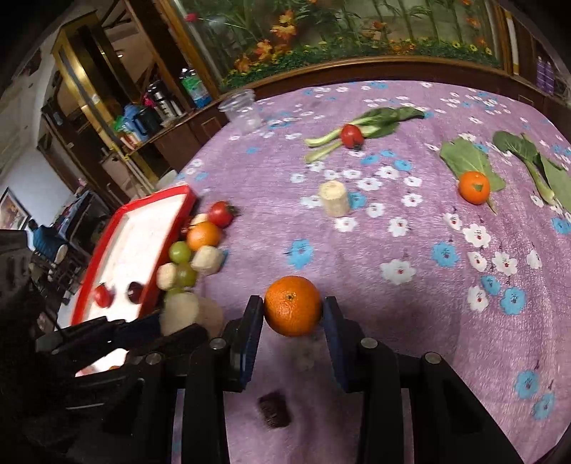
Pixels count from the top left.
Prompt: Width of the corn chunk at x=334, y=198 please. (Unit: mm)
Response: about 25 millimeters

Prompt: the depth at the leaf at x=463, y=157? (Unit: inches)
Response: about 7.0 inches

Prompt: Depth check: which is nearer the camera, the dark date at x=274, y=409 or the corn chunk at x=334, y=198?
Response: the dark date

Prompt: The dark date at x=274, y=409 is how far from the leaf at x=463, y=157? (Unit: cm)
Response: about 29.8 centimeters

